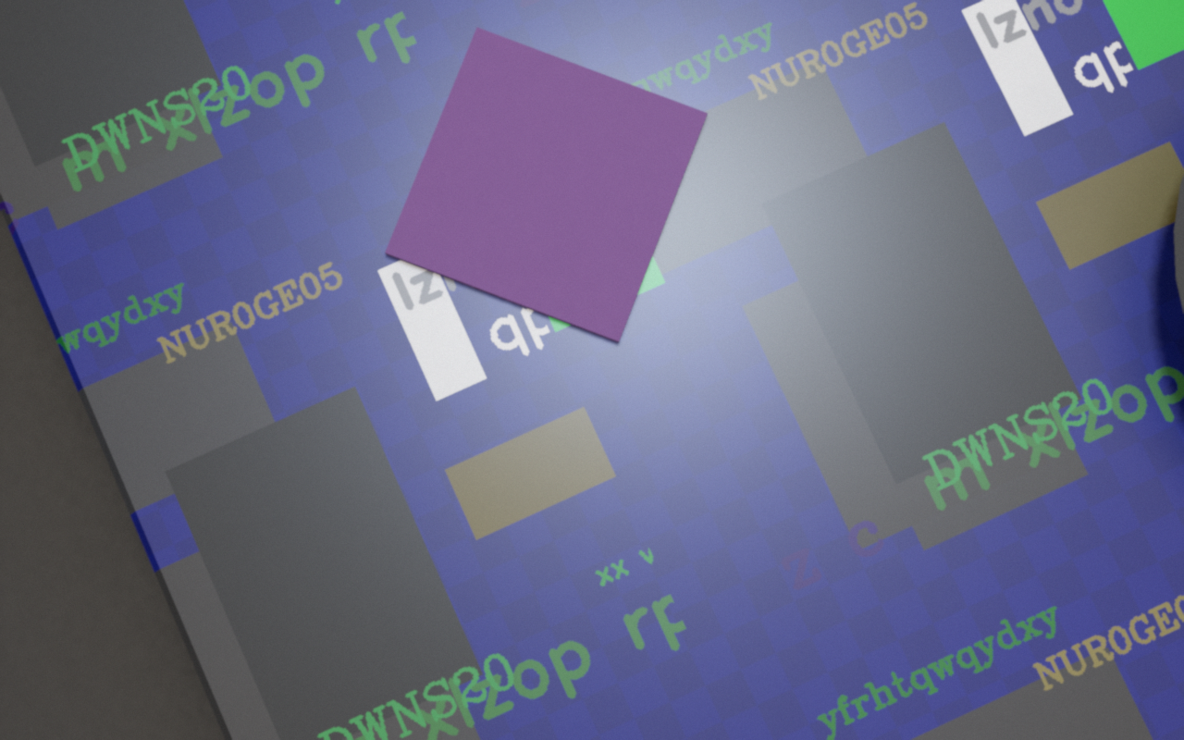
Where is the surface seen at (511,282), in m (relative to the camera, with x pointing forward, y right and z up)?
(0.530, -0.021, 0.022)

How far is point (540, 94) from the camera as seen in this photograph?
0.537 metres

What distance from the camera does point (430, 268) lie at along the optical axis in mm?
530

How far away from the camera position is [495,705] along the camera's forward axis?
1.694 feet

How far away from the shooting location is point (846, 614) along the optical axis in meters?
0.520

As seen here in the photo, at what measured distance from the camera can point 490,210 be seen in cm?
53.3

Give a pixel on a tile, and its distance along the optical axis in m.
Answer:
(547, 184), 0.534 m

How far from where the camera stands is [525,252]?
0.531m

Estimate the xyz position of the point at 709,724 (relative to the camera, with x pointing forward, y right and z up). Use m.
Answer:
(0.516, 0.029, -0.089)

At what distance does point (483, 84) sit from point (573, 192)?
37 mm

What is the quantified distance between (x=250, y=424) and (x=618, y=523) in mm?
97

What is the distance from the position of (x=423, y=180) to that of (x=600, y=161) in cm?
4.6

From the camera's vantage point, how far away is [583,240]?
1.743 ft

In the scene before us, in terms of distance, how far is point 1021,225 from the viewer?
53.5cm

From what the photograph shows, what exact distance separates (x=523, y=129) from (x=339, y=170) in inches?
1.93
